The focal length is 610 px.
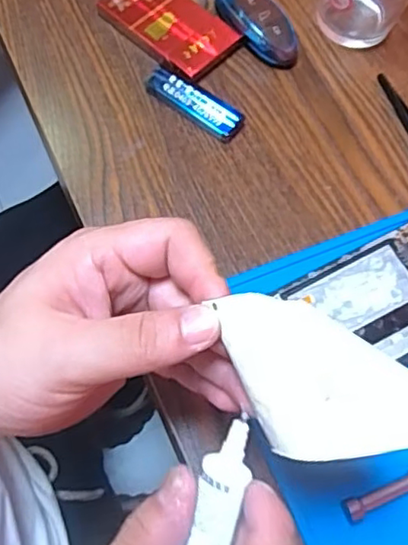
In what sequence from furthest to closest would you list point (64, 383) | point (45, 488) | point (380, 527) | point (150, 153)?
1. point (45, 488)
2. point (150, 153)
3. point (380, 527)
4. point (64, 383)

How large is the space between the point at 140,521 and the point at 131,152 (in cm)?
25.0

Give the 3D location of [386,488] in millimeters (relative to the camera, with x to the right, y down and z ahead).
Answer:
(94, 112, 348)

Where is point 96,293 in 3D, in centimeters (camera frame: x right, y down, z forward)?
(-4.4, 0.8, 24.5)

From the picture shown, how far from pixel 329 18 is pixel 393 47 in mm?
54

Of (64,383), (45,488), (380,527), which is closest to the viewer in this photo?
(64,383)

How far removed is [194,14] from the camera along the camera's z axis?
449mm

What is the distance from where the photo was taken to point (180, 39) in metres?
0.44

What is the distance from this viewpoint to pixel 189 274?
0.24m

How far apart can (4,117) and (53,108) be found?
35.52 inches

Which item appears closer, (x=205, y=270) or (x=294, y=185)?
(x=205, y=270)

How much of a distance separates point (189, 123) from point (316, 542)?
26.5 cm

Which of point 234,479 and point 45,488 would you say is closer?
point 234,479

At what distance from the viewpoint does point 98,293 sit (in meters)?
0.25

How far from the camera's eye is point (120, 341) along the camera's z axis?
23.2 centimetres

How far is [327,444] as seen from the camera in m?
0.23

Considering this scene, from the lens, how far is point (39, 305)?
240mm

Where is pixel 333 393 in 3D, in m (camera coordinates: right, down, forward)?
(0.045, 0.042, 0.232)

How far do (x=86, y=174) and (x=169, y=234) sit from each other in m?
0.18

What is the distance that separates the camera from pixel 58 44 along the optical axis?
17.31 inches

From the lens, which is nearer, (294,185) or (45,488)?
(294,185)

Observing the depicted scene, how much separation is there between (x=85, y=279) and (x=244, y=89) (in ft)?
0.84

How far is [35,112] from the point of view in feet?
1.37
